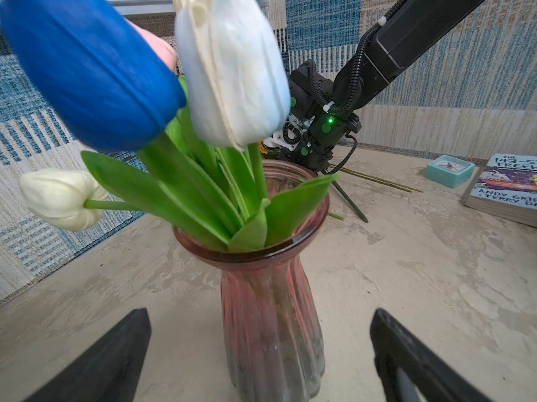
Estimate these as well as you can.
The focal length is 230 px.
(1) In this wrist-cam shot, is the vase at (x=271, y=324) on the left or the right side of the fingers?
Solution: right
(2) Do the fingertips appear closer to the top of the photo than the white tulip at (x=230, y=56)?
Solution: no
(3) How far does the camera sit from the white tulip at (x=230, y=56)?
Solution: about 0.060 meters
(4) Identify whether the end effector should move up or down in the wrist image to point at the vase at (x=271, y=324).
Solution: down
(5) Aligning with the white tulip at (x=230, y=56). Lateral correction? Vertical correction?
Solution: left by 0.006 meters; up by 0.090 meters
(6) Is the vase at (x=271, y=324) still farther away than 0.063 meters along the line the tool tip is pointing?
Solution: no
